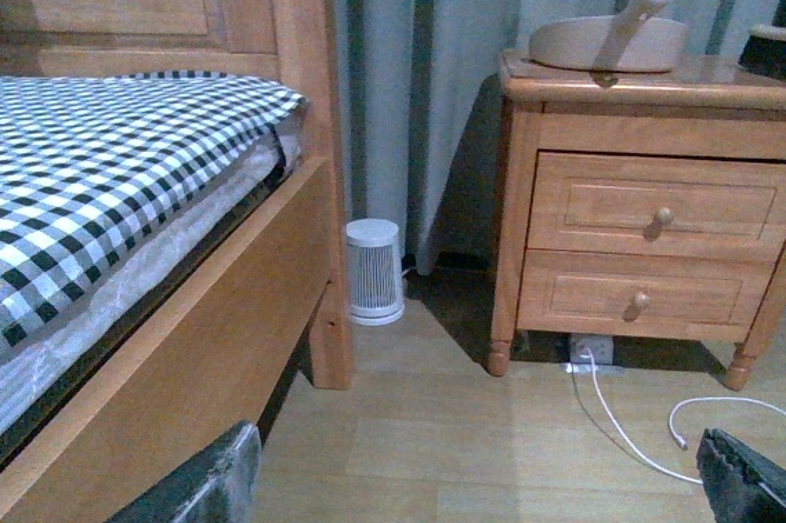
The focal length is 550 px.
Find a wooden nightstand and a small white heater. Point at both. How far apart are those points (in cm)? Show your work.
Wooden nightstand: at (665, 225), depth ≈ 79.7 cm
Small white heater: at (376, 271), depth ≈ 96.8 cm
Gap across the image ≈ 43.8 cm
Depth gap = 96.8 - 79.7 = 17.1 cm
Total distance = √(gap across the image² + depth gap²) = √(43.8² + 17.1²) = 47.0 cm
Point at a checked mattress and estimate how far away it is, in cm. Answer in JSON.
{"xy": [100, 171], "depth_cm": 36.4}
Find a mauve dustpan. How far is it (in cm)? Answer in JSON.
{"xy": [609, 42], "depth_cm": 71.0}
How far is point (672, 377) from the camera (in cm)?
97.6
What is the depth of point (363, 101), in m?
1.027
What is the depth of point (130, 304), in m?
0.347
